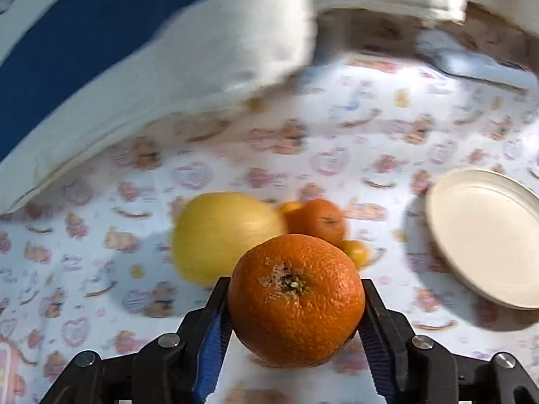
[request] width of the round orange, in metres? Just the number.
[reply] 0.046
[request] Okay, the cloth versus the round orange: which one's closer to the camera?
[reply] round orange
